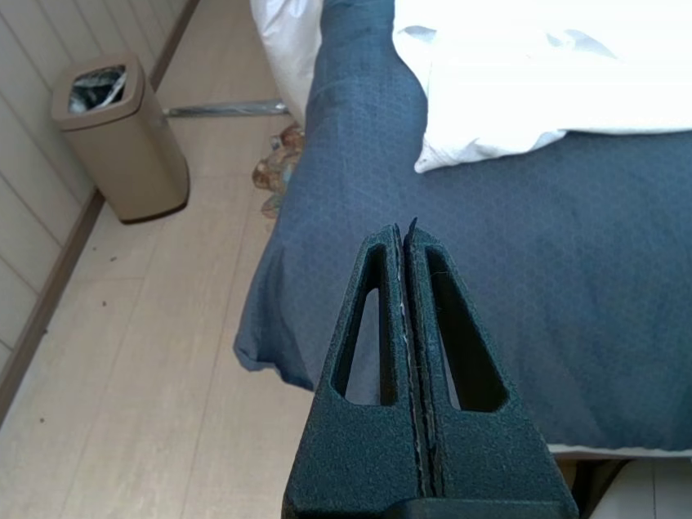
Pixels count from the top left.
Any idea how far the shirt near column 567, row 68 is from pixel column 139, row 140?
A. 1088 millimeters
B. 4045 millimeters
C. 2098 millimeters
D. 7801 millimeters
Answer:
A. 1088 millimeters
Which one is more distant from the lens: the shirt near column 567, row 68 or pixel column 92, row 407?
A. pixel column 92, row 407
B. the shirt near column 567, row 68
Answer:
A. pixel column 92, row 407
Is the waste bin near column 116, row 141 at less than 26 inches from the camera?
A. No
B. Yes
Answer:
A. No
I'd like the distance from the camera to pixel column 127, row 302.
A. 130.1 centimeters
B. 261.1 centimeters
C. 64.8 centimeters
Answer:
A. 130.1 centimeters
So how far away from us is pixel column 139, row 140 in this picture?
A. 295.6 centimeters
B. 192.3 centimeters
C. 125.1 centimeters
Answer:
C. 125.1 centimeters
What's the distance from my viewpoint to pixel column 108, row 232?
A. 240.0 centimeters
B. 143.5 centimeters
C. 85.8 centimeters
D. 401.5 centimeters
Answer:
B. 143.5 centimeters
